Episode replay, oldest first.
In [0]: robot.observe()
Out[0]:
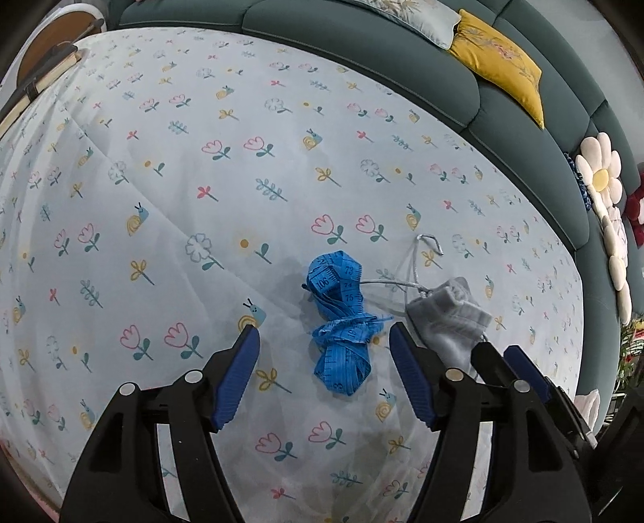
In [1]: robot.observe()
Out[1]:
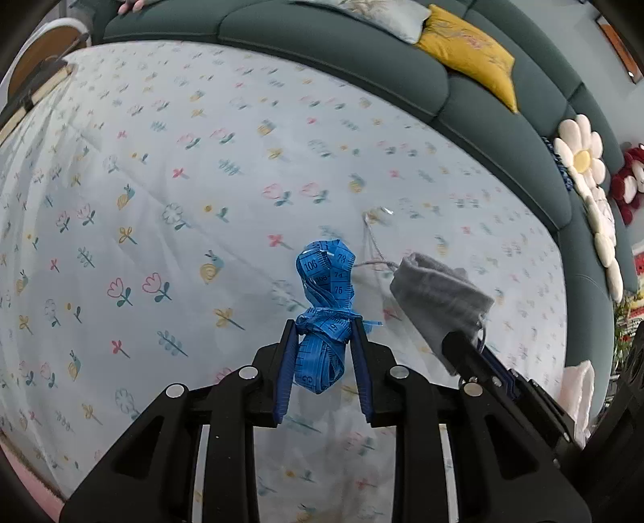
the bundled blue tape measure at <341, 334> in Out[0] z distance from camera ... 11.8 cm
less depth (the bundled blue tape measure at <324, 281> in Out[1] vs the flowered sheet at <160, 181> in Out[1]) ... the bundled blue tape measure
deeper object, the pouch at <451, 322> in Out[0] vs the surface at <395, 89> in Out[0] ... the surface at <395, 89> in Out[0]
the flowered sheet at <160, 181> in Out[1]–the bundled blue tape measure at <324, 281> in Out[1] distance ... 15.1 cm
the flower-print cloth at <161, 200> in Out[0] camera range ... 13.0 cm
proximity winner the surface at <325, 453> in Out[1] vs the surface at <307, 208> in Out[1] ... the surface at <325, 453> in Out[1]
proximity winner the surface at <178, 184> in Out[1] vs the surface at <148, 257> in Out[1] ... the surface at <148, 257> in Out[1]
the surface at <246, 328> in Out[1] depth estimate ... 14.5 cm
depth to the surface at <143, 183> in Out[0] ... 12.9 cm
